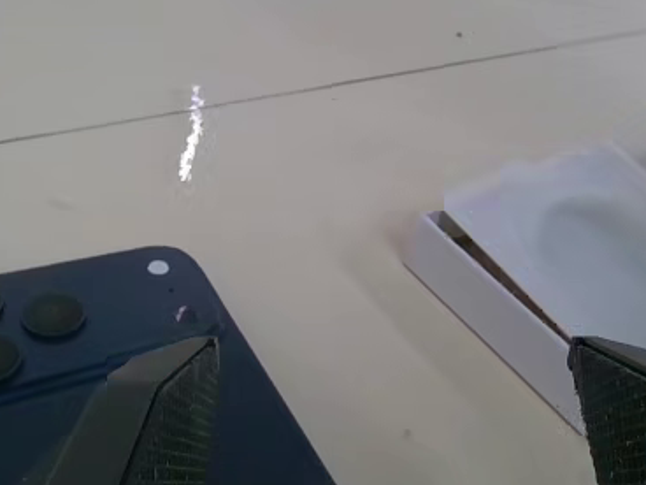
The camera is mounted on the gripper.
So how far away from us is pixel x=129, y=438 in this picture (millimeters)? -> 69 mm.
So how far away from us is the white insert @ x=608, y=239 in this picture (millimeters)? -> 246 mm.
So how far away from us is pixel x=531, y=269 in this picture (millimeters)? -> 216 mm.
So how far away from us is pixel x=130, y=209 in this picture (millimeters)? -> 233 mm.
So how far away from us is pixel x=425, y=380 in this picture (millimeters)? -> 199 mm.
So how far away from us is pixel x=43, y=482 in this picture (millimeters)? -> 65 mm.
